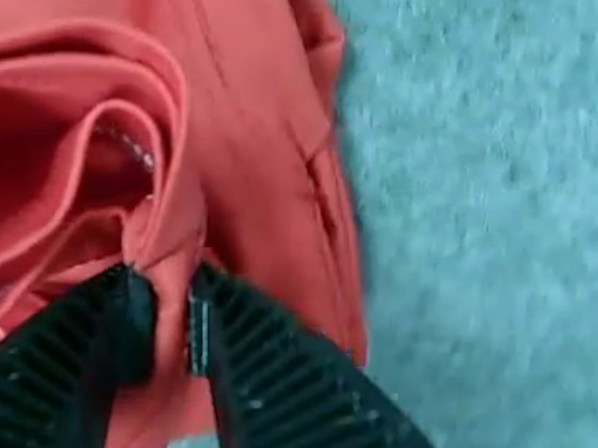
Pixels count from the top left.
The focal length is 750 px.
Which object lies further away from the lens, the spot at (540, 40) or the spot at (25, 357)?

the spot at (540, 40)

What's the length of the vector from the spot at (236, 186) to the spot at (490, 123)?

3.0 inches

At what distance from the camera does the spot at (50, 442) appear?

3.5 inches

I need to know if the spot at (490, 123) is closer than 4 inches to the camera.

no

